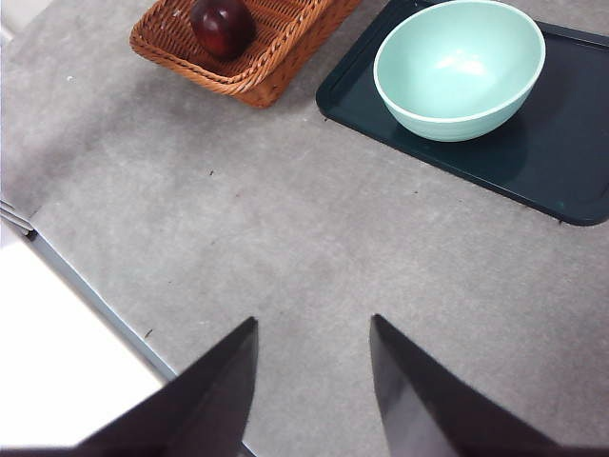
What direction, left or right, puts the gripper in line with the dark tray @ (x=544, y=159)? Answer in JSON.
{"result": "right"}
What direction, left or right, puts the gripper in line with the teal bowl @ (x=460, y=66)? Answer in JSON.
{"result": "right"}
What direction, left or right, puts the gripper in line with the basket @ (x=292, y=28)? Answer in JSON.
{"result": "left"}
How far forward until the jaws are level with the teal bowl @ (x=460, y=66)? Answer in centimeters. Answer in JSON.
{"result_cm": 29.8}
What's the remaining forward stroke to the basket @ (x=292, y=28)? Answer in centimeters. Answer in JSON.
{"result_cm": 31.5}
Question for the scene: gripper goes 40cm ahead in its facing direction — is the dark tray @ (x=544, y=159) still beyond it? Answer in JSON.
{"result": false}
